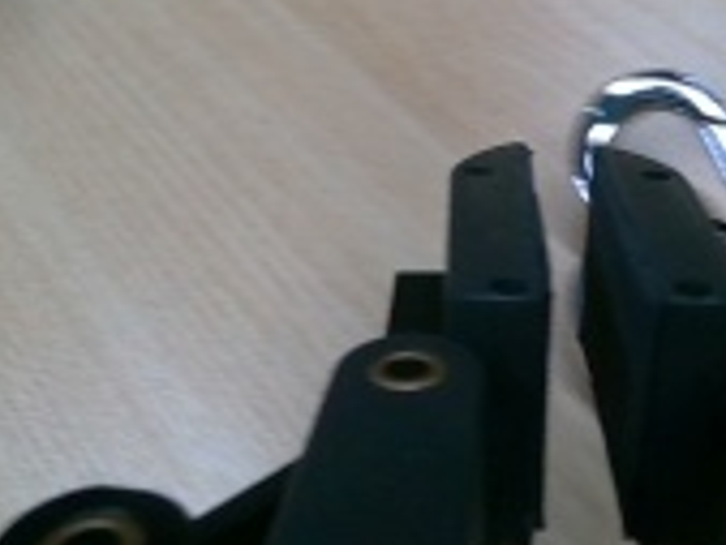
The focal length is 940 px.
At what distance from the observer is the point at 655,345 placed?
0.235 feet

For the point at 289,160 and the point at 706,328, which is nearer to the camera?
the point at 706,328

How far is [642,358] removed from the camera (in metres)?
0.074

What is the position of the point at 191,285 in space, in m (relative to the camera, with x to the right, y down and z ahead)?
(-0.026, 0.002, 0.151)

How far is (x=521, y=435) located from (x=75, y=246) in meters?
0.104

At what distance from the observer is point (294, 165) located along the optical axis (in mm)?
155

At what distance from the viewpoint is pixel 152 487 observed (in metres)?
0.138

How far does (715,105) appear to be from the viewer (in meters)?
0.135

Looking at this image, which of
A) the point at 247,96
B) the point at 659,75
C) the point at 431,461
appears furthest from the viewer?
the point at 247,96

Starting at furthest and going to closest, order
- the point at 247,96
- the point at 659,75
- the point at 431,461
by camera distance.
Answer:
1. the point at 247,96
2. the point at 659,75
3. the point at 431,461

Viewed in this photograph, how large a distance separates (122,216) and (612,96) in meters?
0.082

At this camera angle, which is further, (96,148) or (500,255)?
(96,148)

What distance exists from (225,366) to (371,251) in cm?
2.7

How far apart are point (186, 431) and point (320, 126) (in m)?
0.053

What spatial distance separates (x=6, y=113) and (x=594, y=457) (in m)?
0.124

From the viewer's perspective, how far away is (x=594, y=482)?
0.120 meters

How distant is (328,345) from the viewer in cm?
13.9

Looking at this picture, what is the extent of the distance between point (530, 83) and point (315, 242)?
0.142 ft

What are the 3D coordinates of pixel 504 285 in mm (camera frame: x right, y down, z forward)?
(12, 1, 77)

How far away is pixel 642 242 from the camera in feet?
0.259

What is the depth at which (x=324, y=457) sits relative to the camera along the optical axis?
0.206 feet

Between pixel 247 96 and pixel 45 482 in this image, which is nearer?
pixel 45 482

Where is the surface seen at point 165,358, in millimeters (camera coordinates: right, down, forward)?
(-29, 13, 146)
